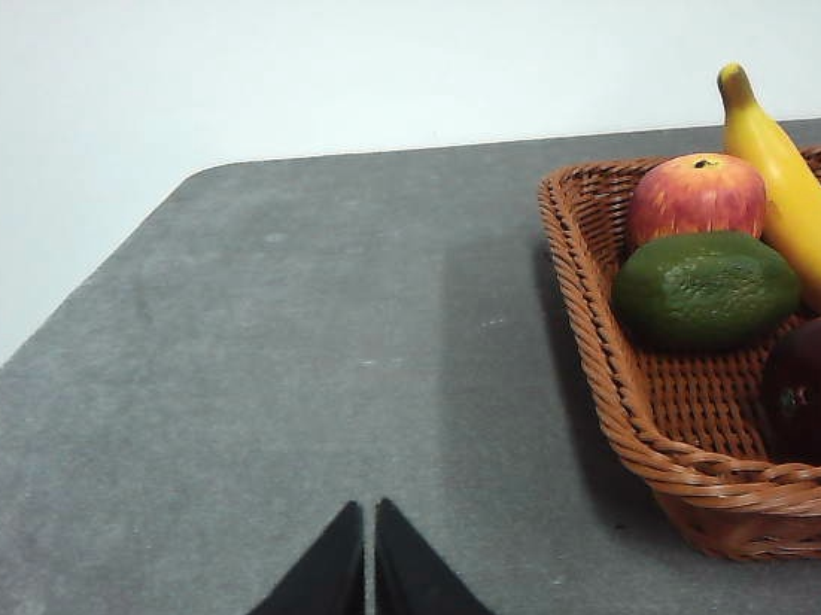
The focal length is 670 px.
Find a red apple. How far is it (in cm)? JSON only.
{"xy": [696, 194], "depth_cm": 37.0}
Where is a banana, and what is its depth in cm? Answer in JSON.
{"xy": [777, 179], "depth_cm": 37.0}
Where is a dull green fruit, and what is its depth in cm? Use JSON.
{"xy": [705, 288], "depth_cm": 32.9}
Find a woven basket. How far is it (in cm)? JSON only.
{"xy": [672, 468], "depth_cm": 22.4}
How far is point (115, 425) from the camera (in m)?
0.389
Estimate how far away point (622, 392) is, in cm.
26.2
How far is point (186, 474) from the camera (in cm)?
34.5
